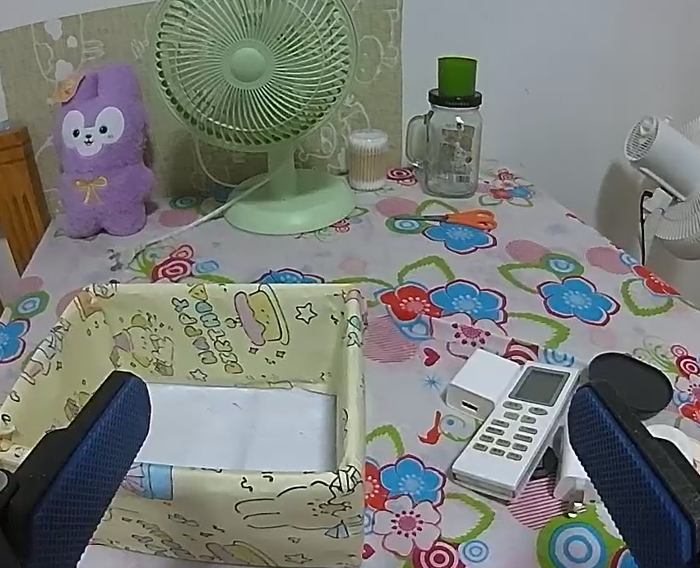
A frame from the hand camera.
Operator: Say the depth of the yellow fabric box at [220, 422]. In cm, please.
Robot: 34.1
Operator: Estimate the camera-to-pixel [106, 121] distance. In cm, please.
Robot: 55.9
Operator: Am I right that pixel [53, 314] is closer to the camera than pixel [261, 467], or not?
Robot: No
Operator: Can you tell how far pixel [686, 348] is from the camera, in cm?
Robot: 38.7
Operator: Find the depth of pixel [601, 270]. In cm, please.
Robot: 50.5
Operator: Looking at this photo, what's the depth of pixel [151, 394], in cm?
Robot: 36.1
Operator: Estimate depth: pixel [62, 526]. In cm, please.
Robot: 7.0
